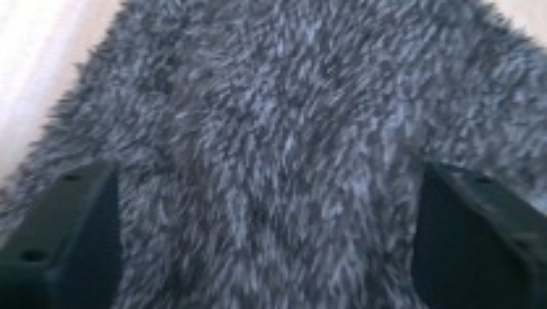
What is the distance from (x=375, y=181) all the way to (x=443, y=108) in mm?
31

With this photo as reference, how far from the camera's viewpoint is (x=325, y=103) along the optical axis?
142 millimetres

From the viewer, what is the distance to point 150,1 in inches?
6.45

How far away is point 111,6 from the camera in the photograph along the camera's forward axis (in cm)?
16.9

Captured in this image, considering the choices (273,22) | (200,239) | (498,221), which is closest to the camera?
(498,221)

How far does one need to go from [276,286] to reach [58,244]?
0.156 ft

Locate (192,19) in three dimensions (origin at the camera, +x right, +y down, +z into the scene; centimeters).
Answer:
(-2.3, -3.8, 16.0)

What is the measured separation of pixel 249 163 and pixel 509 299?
6.3cm

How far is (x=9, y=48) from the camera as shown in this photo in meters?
0.158

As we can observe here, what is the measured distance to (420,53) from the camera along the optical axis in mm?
157

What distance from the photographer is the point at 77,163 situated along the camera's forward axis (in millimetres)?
126

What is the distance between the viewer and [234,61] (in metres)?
0.146

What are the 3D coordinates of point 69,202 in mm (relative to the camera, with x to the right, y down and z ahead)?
(-30, 7, 82)

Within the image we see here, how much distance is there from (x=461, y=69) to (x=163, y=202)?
0.088 metres

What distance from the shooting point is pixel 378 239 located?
11.6 centimetres

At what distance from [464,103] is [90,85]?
9.5cm

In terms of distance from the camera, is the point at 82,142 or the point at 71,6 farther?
the point at 71,6

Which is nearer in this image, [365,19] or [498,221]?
[498,221]

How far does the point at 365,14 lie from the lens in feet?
0.550

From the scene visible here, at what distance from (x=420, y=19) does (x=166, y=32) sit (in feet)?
0.240

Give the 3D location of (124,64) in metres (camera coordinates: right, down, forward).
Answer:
(-0.039, -0.024, 0.147)

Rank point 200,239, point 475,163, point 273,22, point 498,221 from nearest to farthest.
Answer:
point 498,221 → point 200,239 → point 475,163 → point 273,22

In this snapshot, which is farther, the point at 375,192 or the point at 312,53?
the point at 312,53
